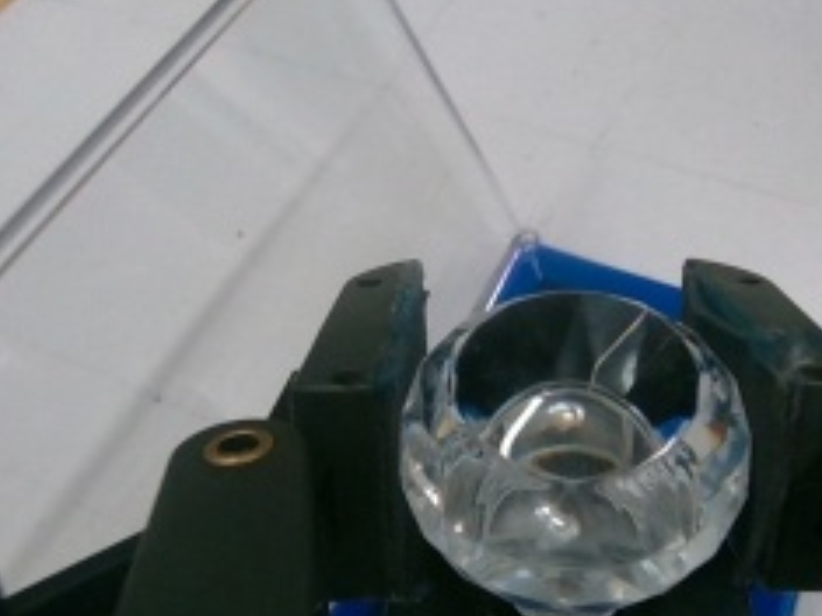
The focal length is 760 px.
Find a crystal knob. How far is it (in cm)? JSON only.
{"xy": [571, 418], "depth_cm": 9.9}
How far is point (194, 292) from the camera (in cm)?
20.6
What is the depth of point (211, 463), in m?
0.075
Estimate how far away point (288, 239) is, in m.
0.213
